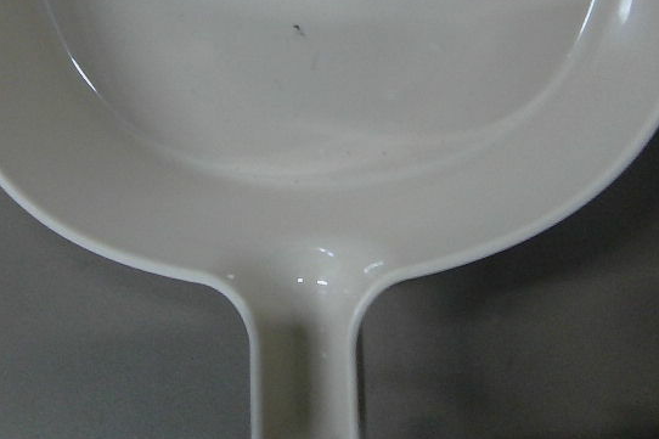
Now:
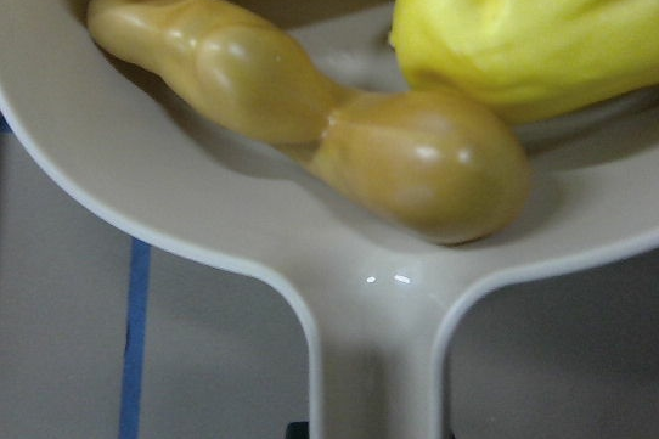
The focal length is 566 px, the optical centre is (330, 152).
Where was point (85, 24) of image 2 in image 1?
out of view
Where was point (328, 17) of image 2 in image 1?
out of view
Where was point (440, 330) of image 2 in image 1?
moved
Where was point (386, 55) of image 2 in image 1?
out of view
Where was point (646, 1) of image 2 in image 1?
out of view
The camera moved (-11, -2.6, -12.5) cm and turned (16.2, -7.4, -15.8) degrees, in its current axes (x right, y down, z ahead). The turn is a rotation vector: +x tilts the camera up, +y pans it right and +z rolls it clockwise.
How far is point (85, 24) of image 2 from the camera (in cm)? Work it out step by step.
Match in image 1: out of view, so can't triangulate
Estimated depth ≈ 17.4 cm
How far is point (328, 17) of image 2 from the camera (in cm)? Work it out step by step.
Match in image 1: out of view, so can't triangulate
Estimated depth ≈ 18.4 cm
